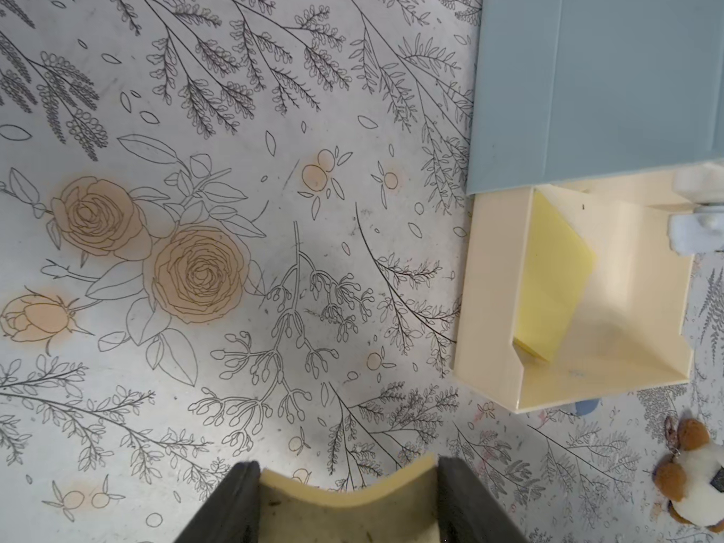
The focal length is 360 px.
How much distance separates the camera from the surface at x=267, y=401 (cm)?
16.7
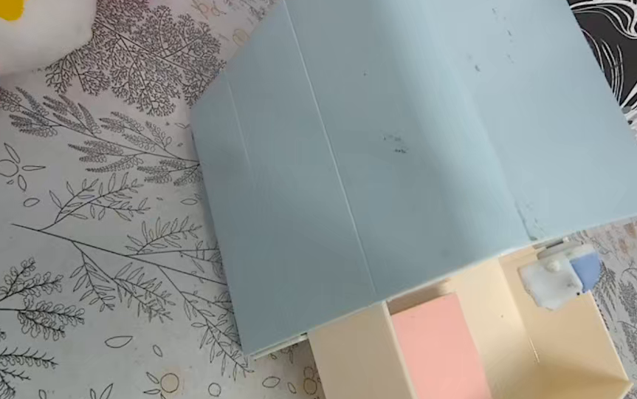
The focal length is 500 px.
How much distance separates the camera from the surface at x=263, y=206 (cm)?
23.5
